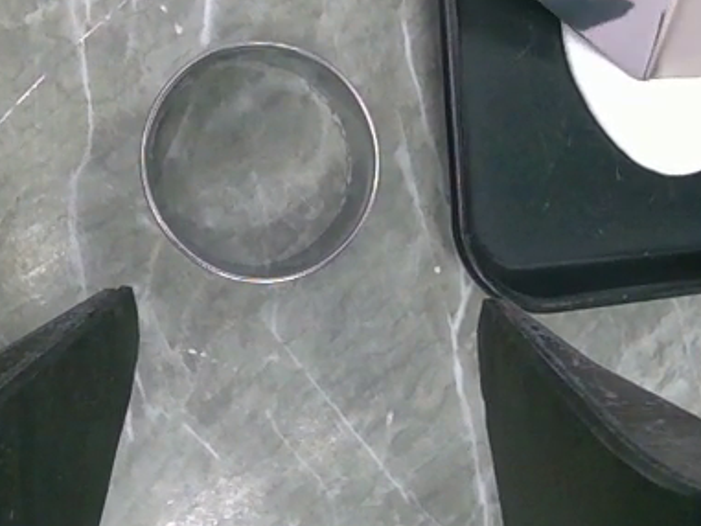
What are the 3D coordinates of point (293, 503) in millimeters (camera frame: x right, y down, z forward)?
(-23, 94, 319)

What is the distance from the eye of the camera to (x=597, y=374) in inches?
4.27

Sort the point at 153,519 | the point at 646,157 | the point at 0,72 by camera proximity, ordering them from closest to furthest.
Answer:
the point at 0,72
the point at 153,519
the point at 646,157

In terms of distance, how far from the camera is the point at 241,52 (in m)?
0.286

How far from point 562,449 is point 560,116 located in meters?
0.255

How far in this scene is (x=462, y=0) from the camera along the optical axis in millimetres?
314

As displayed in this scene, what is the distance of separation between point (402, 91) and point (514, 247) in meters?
0.079

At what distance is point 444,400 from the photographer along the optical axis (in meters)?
0.330

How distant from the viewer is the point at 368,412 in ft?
1.058

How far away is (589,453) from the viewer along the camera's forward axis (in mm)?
85

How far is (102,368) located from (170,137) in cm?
17.9

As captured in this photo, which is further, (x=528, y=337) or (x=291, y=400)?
(x=291, y=400)

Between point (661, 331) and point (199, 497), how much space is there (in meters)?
0.208

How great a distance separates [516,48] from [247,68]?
11.0 centimetres

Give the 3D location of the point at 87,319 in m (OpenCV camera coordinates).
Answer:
(-0.041, 0.009, 0.123)

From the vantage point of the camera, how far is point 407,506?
1.085 feet

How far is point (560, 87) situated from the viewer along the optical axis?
32.7 cm

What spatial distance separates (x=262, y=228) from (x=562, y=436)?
22.0 cm

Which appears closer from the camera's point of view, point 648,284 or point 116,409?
point 116,409

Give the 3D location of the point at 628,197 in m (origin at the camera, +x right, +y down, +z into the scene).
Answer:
(0.119, -0.028, 0.339)

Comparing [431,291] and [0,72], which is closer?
[0,72]

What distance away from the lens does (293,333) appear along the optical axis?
31.2cm

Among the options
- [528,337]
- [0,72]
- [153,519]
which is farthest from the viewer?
[153,519]
